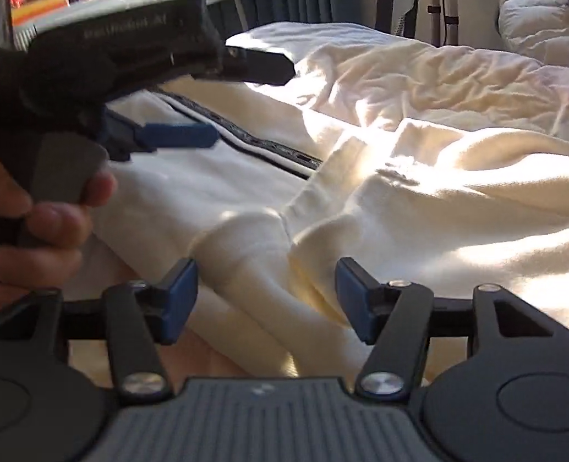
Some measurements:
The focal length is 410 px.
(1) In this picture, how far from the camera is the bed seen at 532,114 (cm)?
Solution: 42.5 centimeters.
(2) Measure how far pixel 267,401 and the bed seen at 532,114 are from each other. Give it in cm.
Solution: 50.7 centimeters.
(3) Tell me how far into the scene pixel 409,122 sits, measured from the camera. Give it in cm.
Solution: 35.4 centimeters.
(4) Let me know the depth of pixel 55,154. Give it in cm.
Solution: 18.0 centimeters.
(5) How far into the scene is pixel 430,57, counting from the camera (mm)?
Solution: 539 millimeters.
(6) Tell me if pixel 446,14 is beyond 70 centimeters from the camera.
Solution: Yes.
